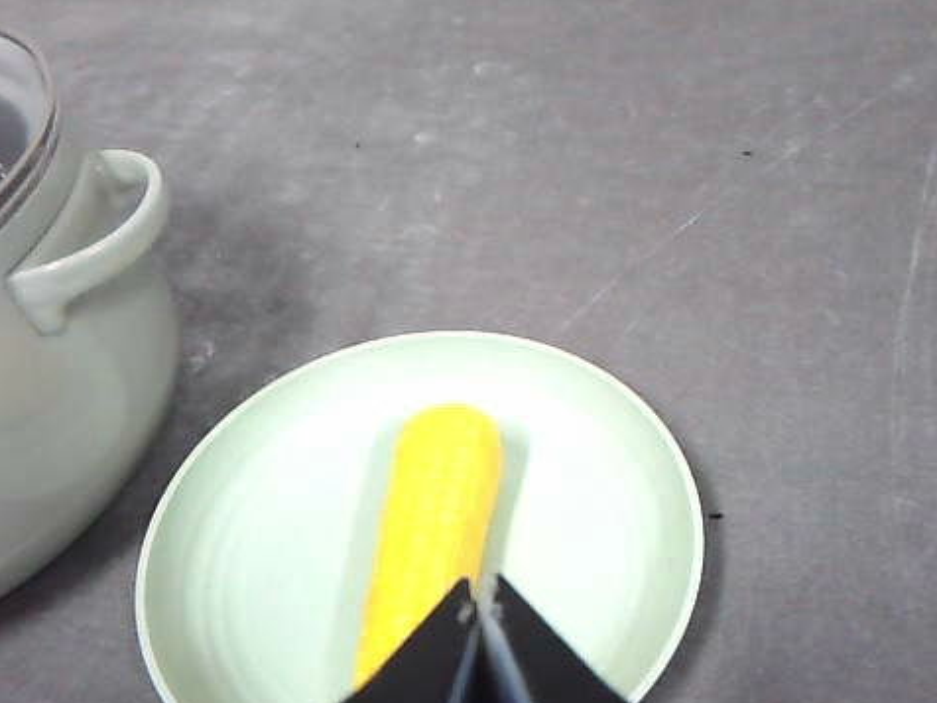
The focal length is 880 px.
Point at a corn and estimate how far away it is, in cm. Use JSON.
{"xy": [430, 522], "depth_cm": 30.0}
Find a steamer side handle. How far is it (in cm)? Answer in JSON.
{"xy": [107, 243], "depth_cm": 28.2}
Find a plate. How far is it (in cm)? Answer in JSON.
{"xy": [623, 471], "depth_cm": 34.4}
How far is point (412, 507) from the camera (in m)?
0.30
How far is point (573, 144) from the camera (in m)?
0.51
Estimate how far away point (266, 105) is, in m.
0.58
